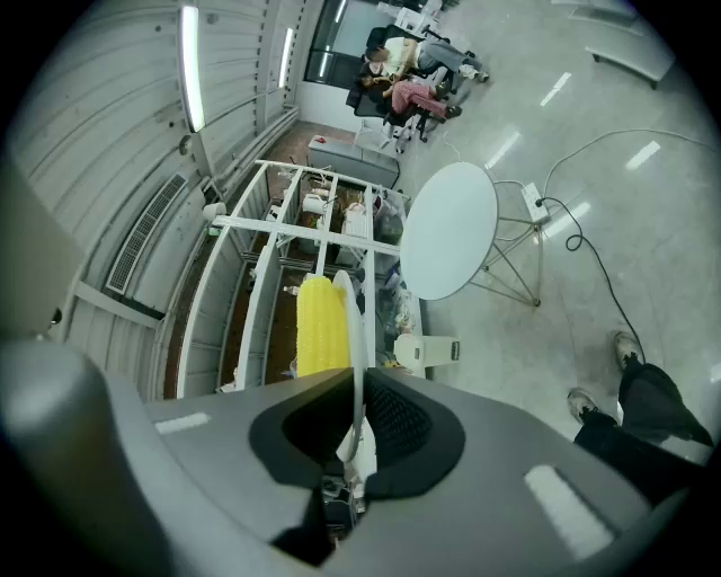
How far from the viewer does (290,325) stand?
62.84 inches

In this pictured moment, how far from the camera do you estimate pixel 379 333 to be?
5.644 feet

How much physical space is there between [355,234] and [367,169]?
1558mm

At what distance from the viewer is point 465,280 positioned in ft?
1.27

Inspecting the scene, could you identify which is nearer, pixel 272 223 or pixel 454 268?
pixel 454 268

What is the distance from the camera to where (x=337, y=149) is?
2.13 m

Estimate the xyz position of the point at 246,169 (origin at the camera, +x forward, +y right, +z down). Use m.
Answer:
(1.987, -1.761, -1.771)

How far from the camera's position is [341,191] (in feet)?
6.30

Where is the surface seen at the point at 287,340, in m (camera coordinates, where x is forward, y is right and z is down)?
(1.534, -0.722, 0.534)

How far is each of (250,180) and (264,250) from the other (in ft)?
6.26

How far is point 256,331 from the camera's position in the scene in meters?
1.11

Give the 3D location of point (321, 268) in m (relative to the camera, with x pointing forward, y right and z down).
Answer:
(1.252, -0.304, -0.130)

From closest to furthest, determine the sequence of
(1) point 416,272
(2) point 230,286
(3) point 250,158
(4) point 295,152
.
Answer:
(1) point 416,272, (2) point 230,286, (3) point 250,158, (4) point 295,152

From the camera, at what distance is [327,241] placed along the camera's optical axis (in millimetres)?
1357

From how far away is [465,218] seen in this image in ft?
1.34

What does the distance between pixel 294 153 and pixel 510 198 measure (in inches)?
136.91

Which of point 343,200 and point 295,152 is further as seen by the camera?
point 295,152

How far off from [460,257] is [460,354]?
2.815 ft

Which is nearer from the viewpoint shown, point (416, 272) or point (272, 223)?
point (416, 272)

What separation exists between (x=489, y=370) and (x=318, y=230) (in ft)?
5.12

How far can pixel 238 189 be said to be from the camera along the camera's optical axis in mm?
1983

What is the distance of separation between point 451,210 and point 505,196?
2.560ft

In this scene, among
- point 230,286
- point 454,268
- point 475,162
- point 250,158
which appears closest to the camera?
point 454,268
